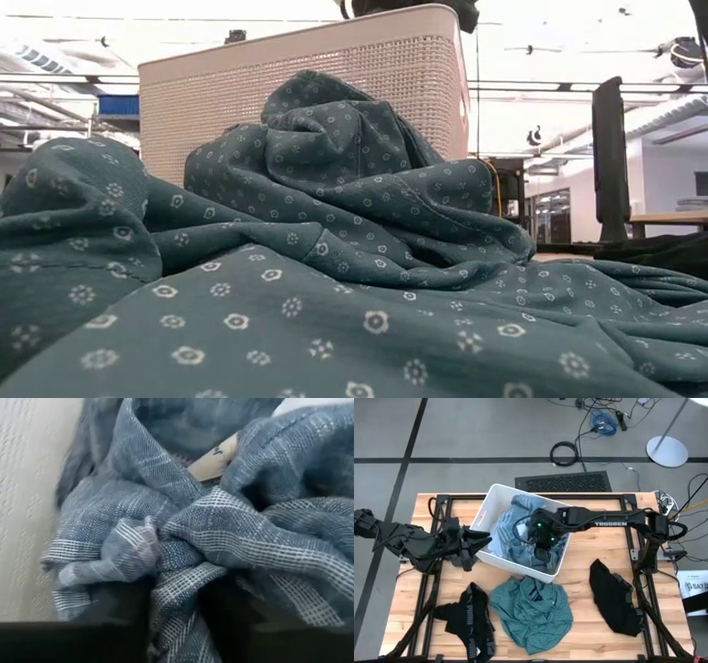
[request] Fingertips: closer than 2 cm to the light blue garment at pixel <173, 591>? Answer yes or no.
[reply] No
